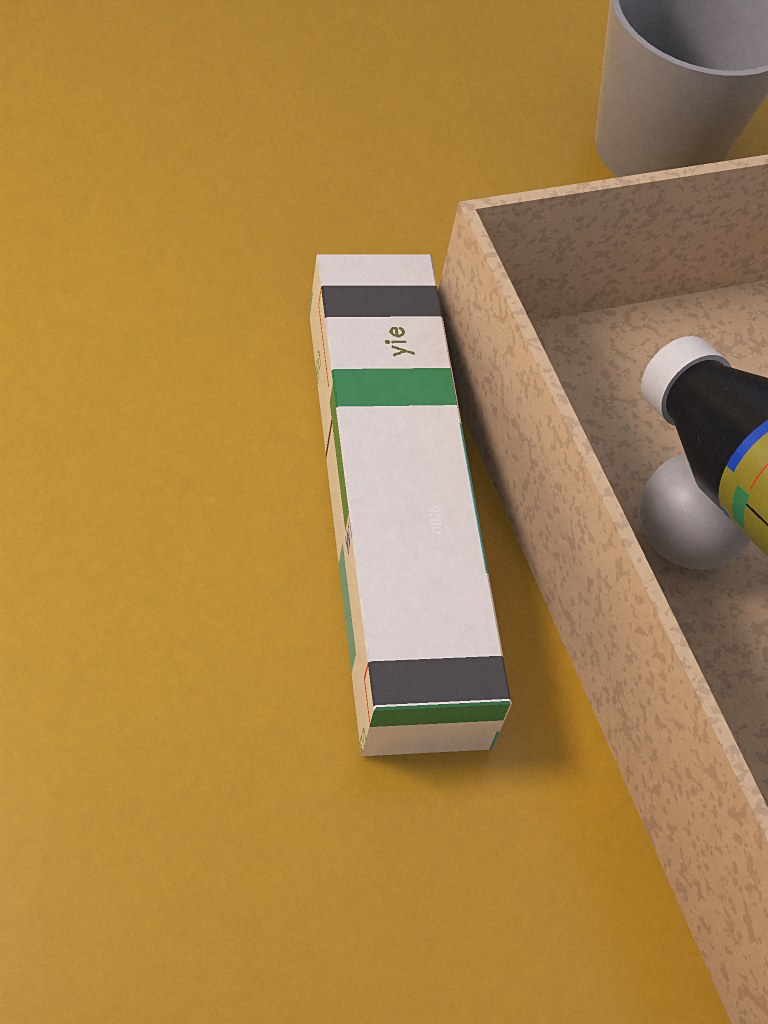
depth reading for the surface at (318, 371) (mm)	597
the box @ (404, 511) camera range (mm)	530
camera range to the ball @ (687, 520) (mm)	541
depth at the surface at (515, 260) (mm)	593
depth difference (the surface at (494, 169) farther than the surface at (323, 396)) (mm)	97
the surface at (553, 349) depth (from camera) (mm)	623
